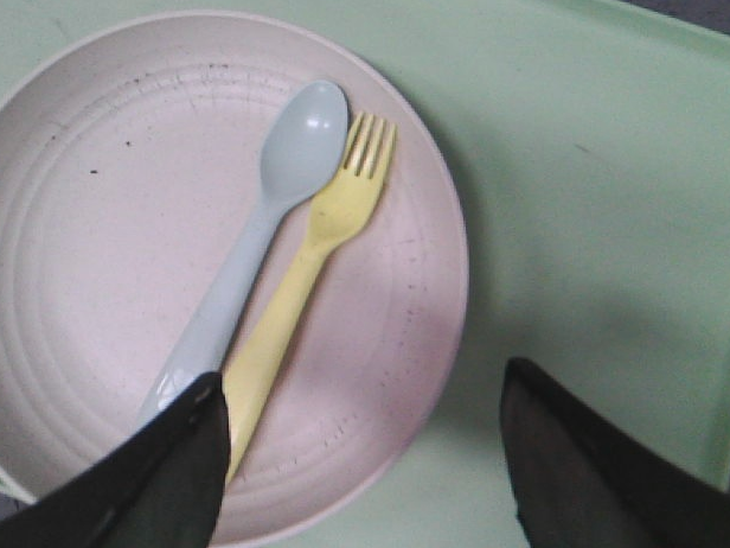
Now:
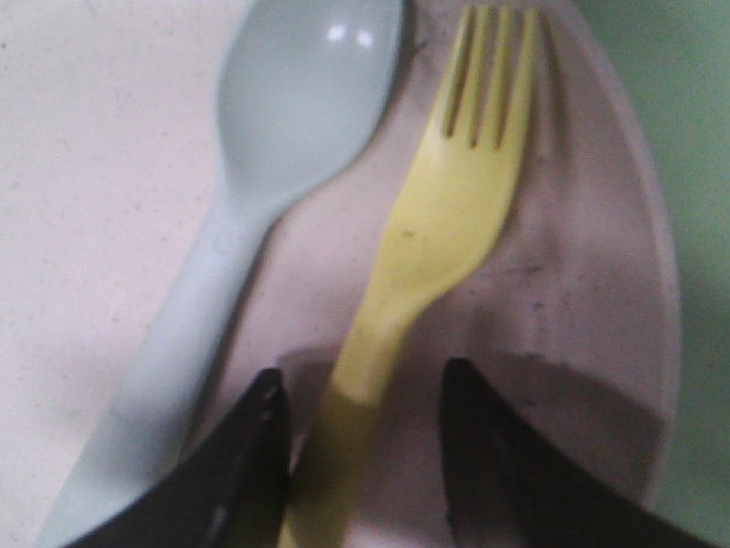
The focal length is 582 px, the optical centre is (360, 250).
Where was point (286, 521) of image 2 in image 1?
on the gripper
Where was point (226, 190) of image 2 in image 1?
[259, 197]
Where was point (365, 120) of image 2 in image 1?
[330, 165]
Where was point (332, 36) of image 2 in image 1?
[314, 125]
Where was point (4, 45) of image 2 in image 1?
[149, 127]
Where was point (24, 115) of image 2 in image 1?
[156, 161]
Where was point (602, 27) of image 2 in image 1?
[447, 126]
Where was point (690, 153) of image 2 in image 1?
[494, 186]
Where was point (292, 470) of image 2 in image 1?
on the gripper
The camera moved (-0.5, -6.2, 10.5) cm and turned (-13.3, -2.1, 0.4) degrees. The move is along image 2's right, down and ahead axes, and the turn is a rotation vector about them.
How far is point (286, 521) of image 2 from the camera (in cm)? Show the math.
Same point in image 1: it moves with the camera, so can't triangulate
Depth ≈ 10.0 cm
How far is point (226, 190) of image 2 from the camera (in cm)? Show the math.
Same point in image 1: (259, 197)
Lens distortion: small
Without the rotation = (259, 197) rotated by (13.3, 2.1, -0.4) degrees = (276, 57)
Parallax in y = 57 - 190 = -133 px
Pixels from centre = 57 - 250 = -193 px
Depth = (focal length · move down - pixels from centre · move ahead) / parallax = (582 · (-6.2) - (-193) · 10.5) / (-133) = (-3608.4 - (-2026.5)) / (-133) = -1581.9 / (-133) = 11.9 cm
